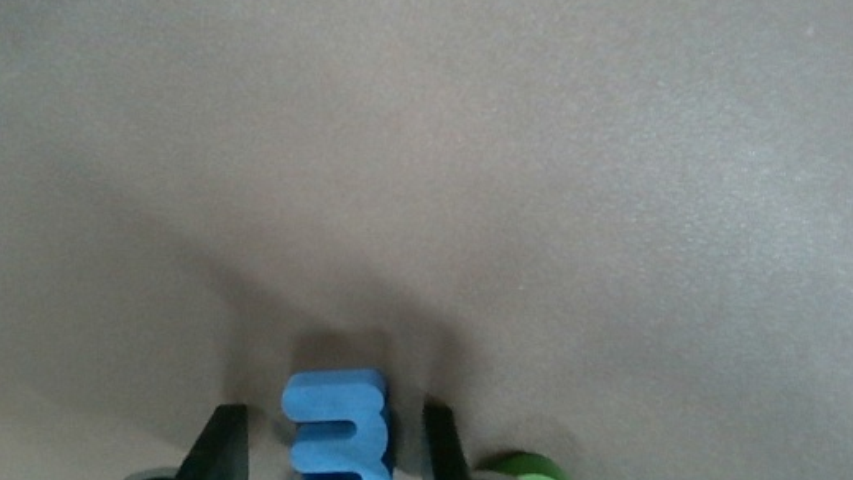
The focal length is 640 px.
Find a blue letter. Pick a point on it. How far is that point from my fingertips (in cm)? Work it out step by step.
Where the fingertips would meet: pixel (331, 465), depth: about 16.4 cm
Blue letter: pixel (334, 444), depth: about 14.8 cm
Forward = object depth - fingertip depth = 14.8 - 16.4 = -1.6 cm
Right of the fingertips: about 0.2 cm
Down from the fingertips: about -1.1 cm
Total distance = sqrt(forward^2 + right^2 + down^2) = sqrt((-1.6)^2 + 0.2^2 + (-1.1)^2) = 2.0 cm
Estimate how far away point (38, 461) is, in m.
0.163
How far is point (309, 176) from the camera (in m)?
0.142
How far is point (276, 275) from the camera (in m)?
0.148
